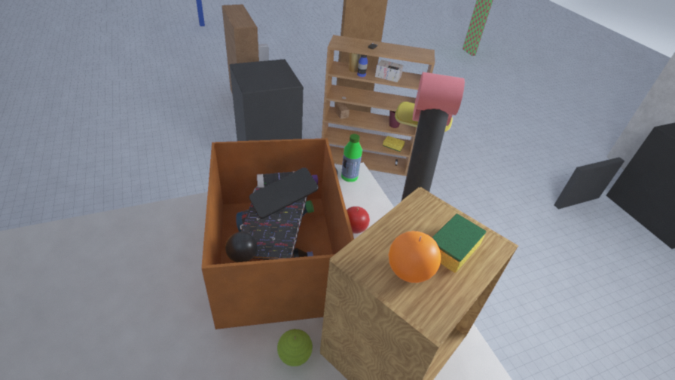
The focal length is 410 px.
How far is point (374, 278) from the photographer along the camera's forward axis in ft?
2.162

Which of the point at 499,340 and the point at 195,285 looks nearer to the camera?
the point at 195,285

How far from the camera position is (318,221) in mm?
1177

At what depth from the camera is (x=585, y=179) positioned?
2.254 meters

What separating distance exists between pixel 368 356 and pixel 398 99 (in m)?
1.756

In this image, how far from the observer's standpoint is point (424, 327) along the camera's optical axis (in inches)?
23.69

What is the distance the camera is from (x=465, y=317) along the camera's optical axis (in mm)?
914

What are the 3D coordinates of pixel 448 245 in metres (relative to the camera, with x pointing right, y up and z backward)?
(0.183, -0.091, -0.677)

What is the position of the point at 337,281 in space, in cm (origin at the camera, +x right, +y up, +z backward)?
(0.1, -15.4, -69.2)

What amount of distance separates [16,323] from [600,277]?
228.7cm

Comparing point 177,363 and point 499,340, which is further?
point 499,340

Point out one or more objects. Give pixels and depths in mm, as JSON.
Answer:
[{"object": "phone", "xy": [283, 193], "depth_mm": 990}, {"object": "ball", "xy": [241, 247], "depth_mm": 851}, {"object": "bottle", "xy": [352, 159], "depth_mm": 1257}, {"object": "sponge", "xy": [458, 241], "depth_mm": 685}]

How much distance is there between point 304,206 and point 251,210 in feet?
0.426

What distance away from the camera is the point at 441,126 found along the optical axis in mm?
894

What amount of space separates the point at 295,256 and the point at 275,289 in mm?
167

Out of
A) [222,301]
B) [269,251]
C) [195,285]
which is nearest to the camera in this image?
[222,301]

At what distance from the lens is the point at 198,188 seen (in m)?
2.261

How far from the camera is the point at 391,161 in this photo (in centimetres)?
255.8
